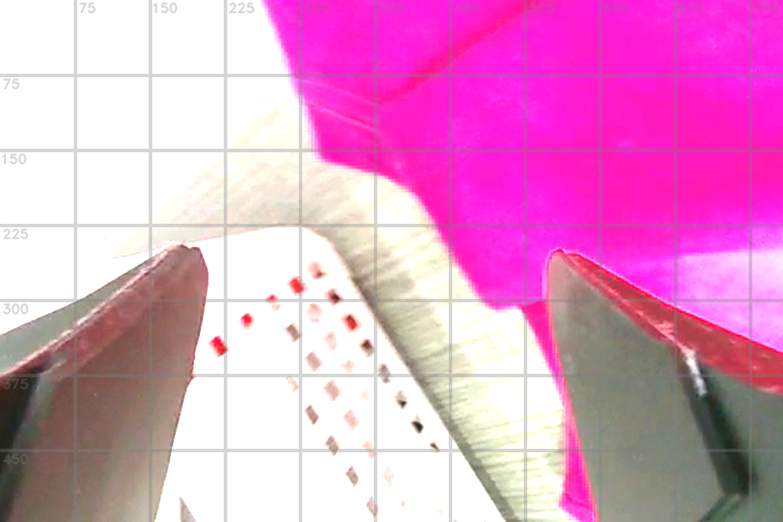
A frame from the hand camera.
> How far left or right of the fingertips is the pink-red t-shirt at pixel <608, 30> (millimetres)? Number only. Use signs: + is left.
-58
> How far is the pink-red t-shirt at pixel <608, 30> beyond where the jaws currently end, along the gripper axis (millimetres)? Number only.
50
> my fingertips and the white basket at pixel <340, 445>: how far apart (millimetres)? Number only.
70
